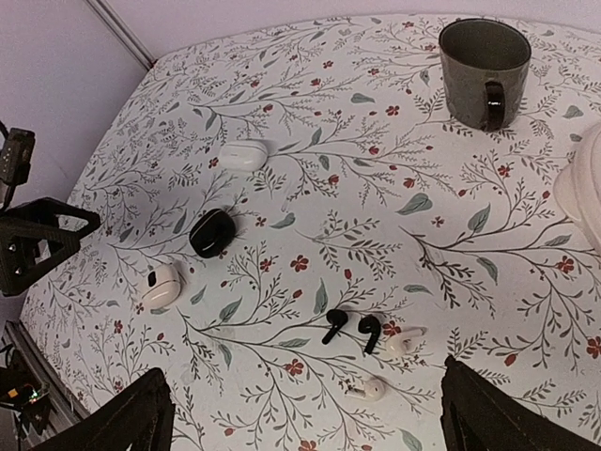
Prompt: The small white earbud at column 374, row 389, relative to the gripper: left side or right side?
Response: right

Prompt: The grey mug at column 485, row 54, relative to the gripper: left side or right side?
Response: right

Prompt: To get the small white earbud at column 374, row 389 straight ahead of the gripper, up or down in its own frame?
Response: down

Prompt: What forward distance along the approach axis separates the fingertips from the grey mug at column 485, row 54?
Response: 9.8 inches

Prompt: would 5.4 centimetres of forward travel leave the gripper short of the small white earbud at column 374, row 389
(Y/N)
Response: Y

